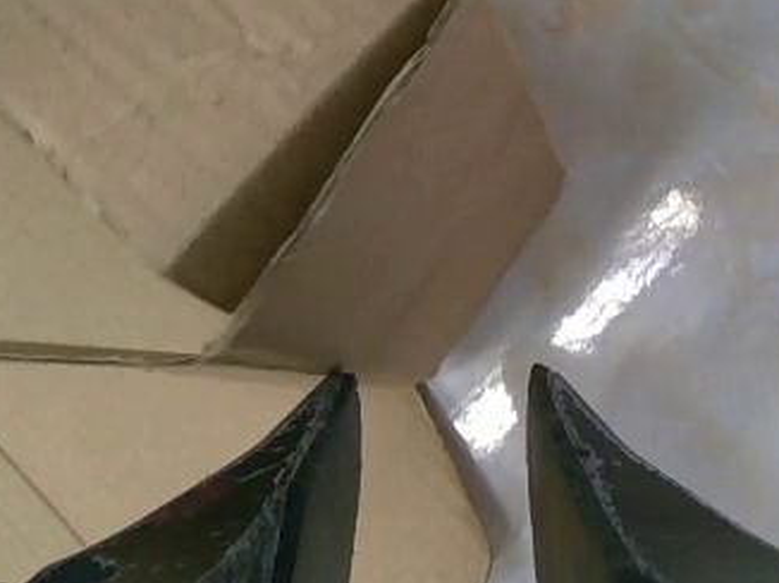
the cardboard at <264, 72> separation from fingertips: 0.065 m.
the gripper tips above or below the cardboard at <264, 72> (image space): Below.
